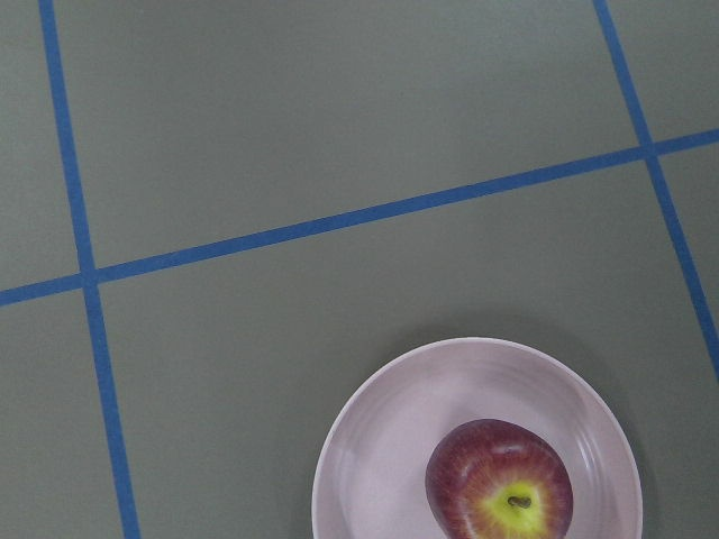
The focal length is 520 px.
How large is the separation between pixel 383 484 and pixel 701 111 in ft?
1.158

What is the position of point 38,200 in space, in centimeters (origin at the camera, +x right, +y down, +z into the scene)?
(-22.3, -5.0, 36.2)

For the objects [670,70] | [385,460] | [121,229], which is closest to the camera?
[385,460]

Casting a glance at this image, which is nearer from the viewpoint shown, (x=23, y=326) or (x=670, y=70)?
(x=23, y=326)

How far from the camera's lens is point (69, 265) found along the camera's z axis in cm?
35.7

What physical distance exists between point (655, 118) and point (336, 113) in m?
0.235

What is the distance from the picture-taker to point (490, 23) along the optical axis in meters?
0.391

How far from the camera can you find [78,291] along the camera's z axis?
1.162 feet

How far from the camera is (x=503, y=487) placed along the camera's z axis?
275 mm

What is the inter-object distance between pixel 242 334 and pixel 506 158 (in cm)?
22.4

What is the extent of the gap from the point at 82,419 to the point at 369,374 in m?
0.191

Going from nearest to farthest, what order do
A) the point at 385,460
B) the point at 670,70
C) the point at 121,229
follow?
the point at 385,460 → the point at 121,229 → the point at 670,70

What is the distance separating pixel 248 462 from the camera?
34.2cm

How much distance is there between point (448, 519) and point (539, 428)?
0.330 feet

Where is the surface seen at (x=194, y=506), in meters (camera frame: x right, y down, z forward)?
(-0.106, 0.152, 0.337)

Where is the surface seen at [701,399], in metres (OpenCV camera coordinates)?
(0.234, 0.087, 0.355)

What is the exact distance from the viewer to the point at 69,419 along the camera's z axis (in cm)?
34.2

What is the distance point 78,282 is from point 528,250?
0.312 metres

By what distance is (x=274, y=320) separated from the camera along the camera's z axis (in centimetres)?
35.5

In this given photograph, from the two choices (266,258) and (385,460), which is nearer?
(385,460)

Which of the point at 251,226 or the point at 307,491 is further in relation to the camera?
the point at 251,226

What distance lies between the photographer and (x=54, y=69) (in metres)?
0.376

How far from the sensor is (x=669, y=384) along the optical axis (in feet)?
1.166
